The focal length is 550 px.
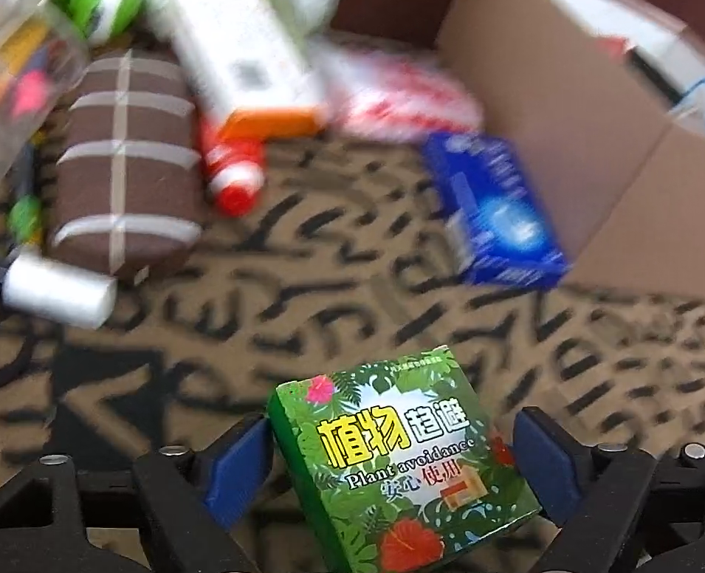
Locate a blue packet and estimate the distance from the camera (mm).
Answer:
(495,214), 289 mm

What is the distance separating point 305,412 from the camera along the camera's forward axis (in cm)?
13.2

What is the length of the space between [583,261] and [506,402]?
9.9cm

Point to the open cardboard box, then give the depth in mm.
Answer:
(654,139), 222 mm

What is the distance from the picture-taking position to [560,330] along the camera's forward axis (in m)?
0.271

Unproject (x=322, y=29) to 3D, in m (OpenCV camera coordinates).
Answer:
(-0.029, -0.227, 0.453)

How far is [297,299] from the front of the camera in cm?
23.6

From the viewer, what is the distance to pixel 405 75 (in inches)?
13.30

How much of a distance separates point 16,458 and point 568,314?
0.265 meters

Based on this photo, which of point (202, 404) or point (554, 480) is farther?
point (202, 404)

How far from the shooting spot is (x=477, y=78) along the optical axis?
39.3cm

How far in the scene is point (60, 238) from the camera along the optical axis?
183mm

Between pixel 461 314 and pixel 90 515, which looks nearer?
pixel 90 515

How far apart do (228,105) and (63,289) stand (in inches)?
5.20

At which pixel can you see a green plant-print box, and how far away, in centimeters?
(406, 460), 13.1 centimeters

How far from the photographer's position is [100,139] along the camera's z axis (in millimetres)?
206

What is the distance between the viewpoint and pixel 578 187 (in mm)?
277

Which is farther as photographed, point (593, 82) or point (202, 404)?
point (593, 82)

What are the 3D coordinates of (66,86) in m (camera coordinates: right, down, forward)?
(-0.138, -0.095, 0.227)

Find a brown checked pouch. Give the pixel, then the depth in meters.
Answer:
[125, 165], 0.204 meters

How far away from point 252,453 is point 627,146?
22.2 centimetres
